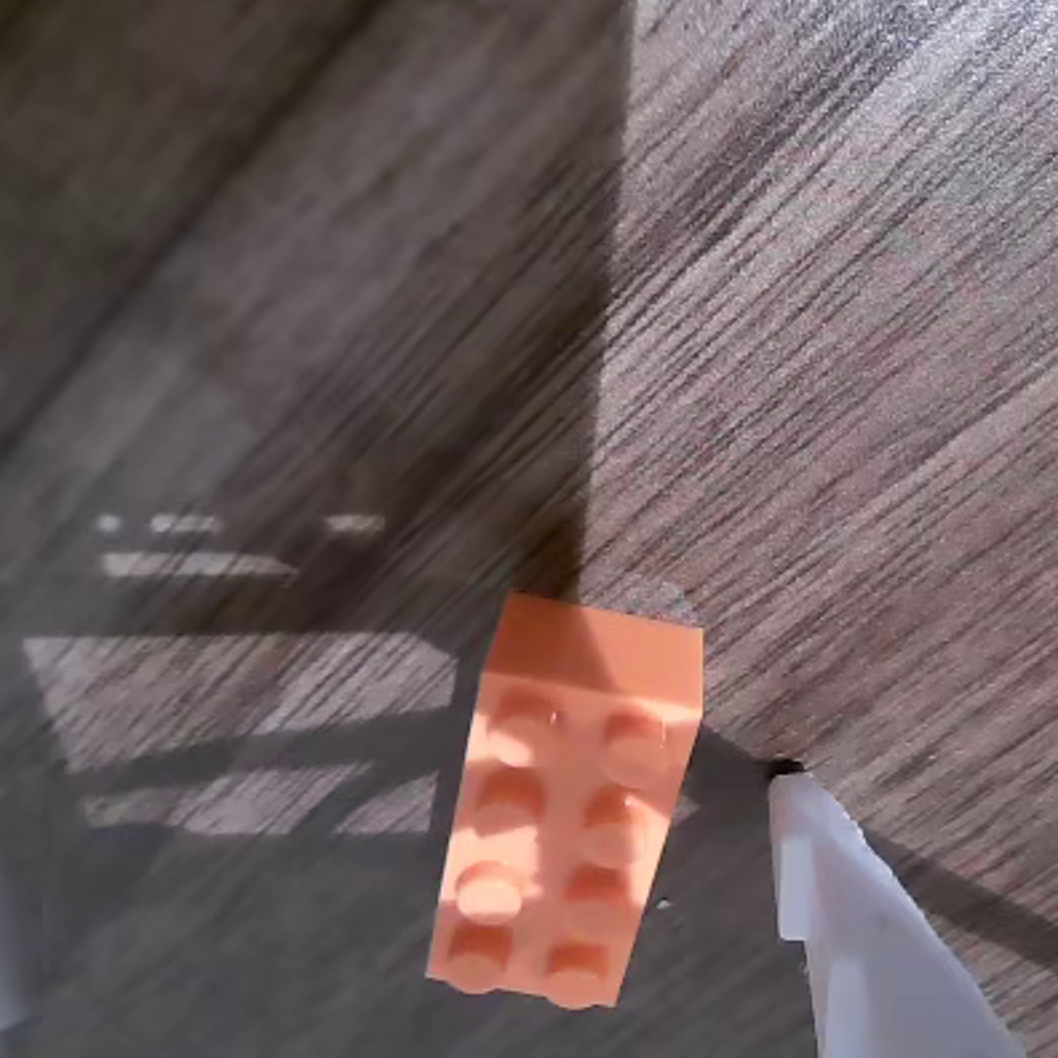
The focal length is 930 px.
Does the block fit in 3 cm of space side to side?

Yes

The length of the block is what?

3.7 cm

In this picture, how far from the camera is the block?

8.5 cm

